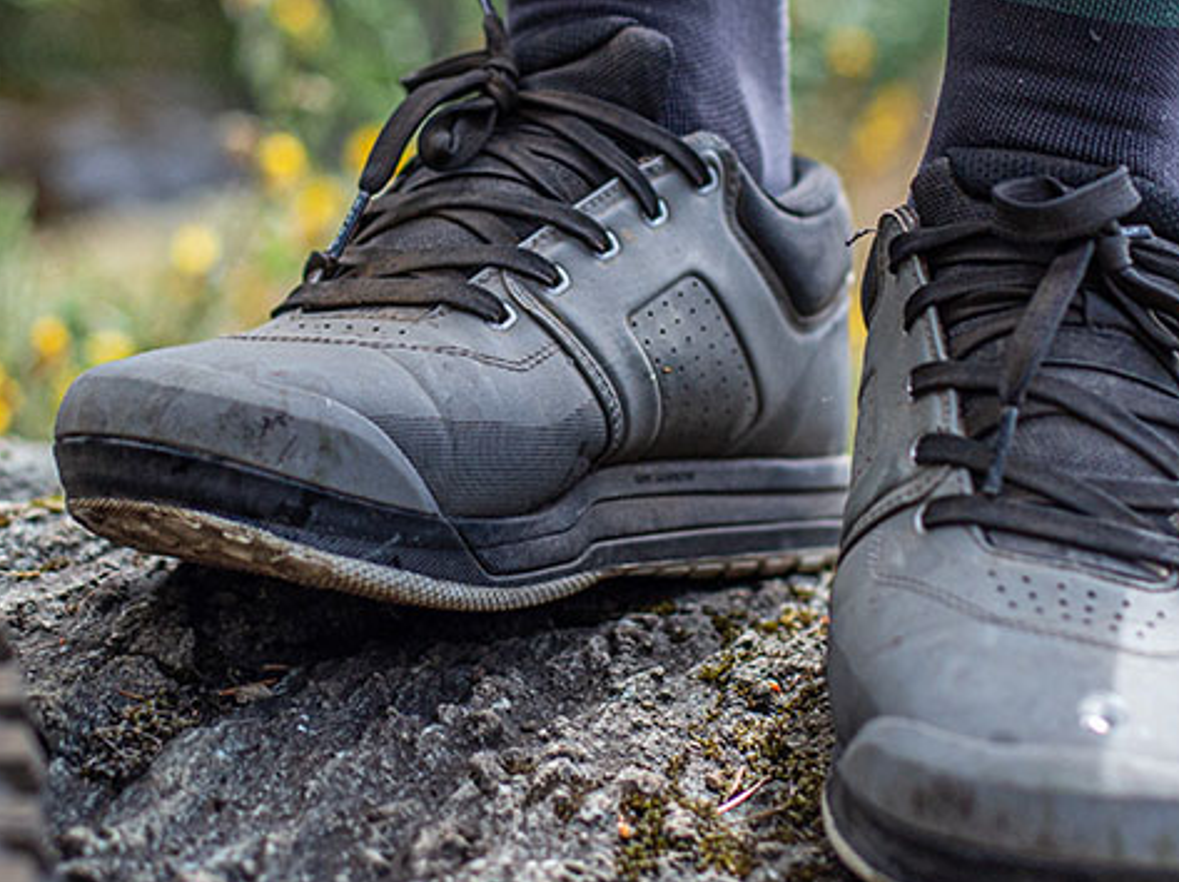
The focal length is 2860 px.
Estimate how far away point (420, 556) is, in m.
0.741
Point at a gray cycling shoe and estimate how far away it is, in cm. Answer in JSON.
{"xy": [1063, 571], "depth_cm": 68.3}
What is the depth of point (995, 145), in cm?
75.6
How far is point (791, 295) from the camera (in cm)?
85.5
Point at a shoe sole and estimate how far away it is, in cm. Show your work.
Position in the image: (464, 549)
Edges: (76, 514), (833, 531)
Size in pixels = sqrt((833 - 76)^2 + (531 - 514)^2) = 757 px
Real size: about 20.1 cm
Depth = focal length * real size / size in pixels = 2860 * 20.1 / 757 = 75.9 cm
